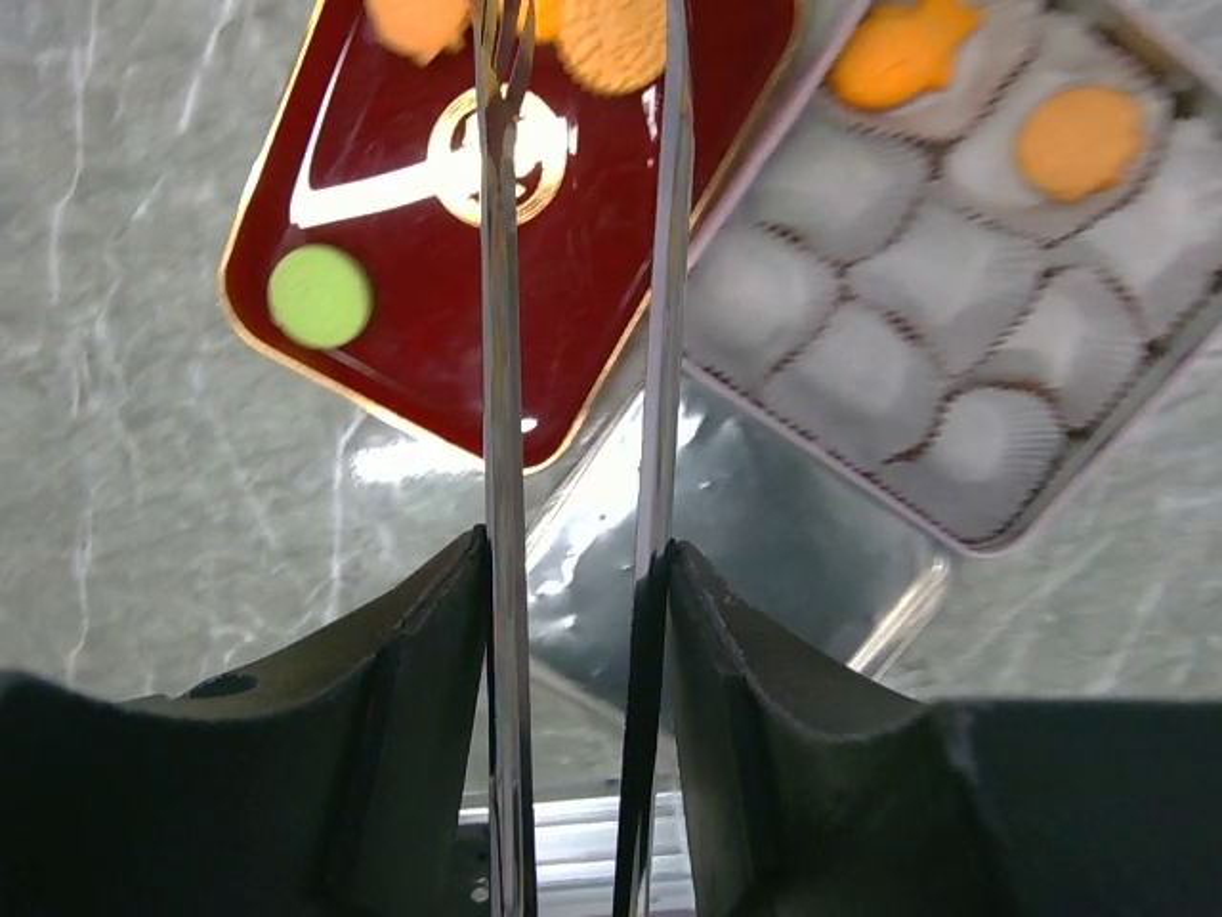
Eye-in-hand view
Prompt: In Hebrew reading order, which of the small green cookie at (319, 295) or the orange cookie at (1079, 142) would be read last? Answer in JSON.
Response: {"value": "the small green cookie"}

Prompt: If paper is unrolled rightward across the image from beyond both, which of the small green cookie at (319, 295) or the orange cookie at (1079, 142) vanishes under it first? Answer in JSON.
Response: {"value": "the small green cookie"}

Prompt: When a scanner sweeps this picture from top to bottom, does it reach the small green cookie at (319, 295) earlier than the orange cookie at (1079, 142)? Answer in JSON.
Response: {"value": "no"}

